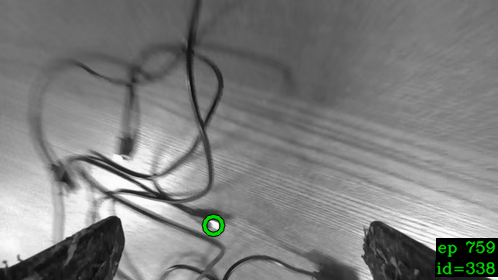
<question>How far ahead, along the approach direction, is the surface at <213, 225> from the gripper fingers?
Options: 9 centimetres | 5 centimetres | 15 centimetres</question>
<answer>9 centimetres</answer>
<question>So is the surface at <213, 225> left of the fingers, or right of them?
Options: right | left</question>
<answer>left</answer>
